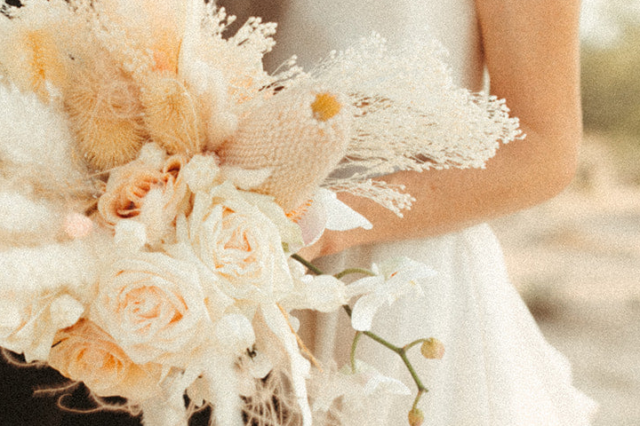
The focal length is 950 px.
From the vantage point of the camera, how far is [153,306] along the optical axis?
74 centimetres

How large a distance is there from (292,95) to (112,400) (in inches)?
16.3

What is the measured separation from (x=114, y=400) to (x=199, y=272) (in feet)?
1.08

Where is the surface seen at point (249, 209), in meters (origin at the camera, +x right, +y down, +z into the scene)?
(-0.06, 0.00, 0.80)

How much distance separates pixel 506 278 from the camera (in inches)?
58.4

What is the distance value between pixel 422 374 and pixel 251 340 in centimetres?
55

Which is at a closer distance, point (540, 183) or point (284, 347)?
point (284, 347)

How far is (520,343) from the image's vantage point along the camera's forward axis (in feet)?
4.72

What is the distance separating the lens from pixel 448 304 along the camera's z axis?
53.3 inches

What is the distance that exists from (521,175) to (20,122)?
805mm

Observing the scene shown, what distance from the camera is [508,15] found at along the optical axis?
1.36m

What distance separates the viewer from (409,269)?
37.8 inches

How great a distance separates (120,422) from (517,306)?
66 centimetres

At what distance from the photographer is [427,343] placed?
3.26 feet

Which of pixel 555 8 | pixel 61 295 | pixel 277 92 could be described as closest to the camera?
pixel 61 295

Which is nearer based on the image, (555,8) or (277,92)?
(277,92)

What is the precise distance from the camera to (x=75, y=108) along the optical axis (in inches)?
31.7

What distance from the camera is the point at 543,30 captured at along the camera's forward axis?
4.41 feet

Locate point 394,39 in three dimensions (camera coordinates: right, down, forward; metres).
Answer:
(0.10, -0.23, 1.31)

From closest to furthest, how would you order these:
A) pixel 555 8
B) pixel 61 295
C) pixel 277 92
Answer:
pixel 61 295, pixel 277 92, pixel 555 8

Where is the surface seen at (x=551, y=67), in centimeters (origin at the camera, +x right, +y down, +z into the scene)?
(31, -20, 136)

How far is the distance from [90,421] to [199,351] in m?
0.36

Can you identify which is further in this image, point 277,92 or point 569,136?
point 569,136
